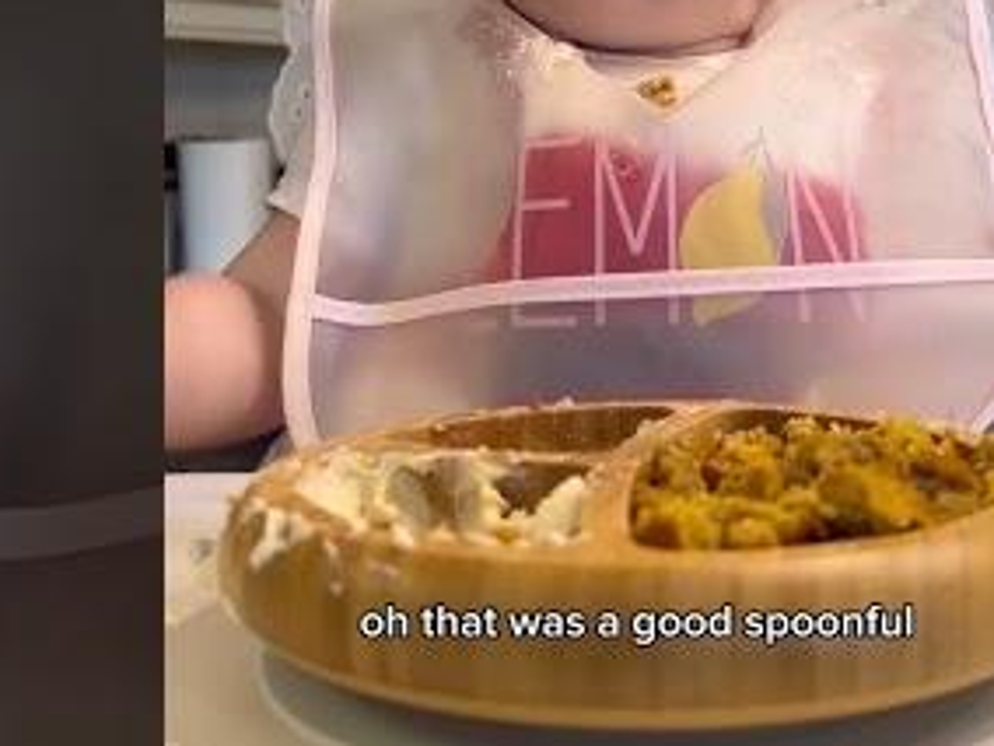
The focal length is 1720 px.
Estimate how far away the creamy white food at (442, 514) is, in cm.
40.6
